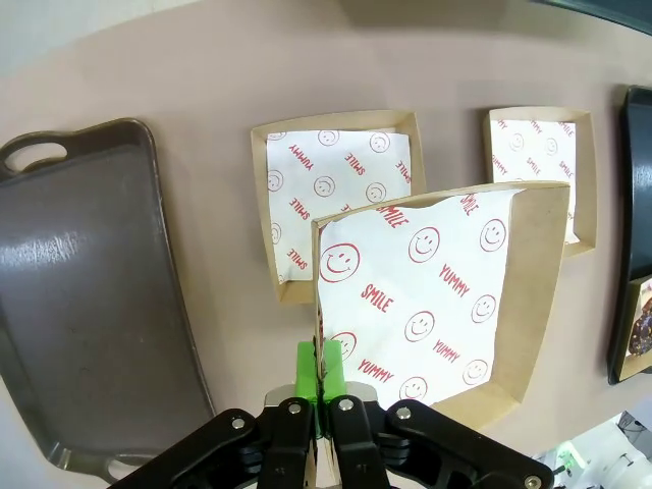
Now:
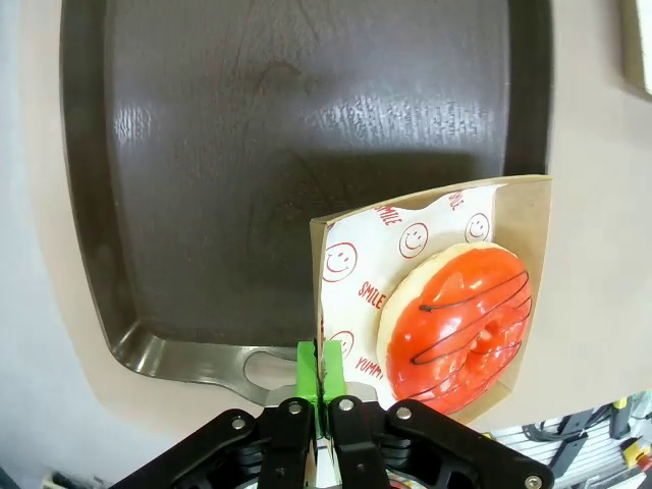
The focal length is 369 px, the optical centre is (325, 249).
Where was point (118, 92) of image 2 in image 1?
[12, 335]
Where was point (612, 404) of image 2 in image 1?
hidden
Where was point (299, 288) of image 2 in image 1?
[117, 432]
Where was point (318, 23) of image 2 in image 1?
[77, 304]
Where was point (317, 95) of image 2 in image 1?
[88, 342]
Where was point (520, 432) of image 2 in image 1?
out of view
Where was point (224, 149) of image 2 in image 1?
[62, 367]
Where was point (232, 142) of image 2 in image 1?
[64, 364]
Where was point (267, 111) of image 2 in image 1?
[72, 350]
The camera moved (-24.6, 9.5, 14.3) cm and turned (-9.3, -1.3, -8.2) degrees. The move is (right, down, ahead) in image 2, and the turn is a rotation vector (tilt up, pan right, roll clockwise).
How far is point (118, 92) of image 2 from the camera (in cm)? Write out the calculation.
In image 1: (12, 335)
Lens distortion: too large to triangulate
Depth by eye ≈ 19.2 cm
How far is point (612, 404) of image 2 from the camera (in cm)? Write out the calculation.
In image 1: hidden, so can't triangulate
Depth by eye ≈ 50.7 cm
